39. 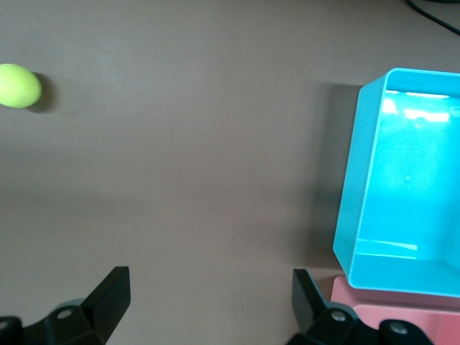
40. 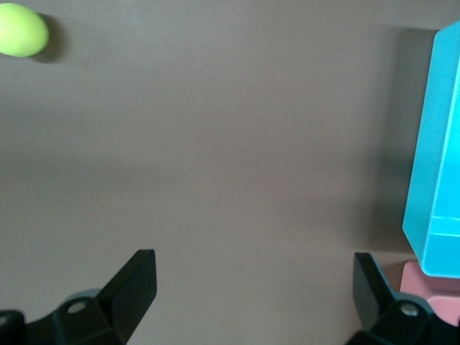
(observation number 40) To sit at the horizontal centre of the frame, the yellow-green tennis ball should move right.
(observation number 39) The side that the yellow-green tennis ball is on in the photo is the left.
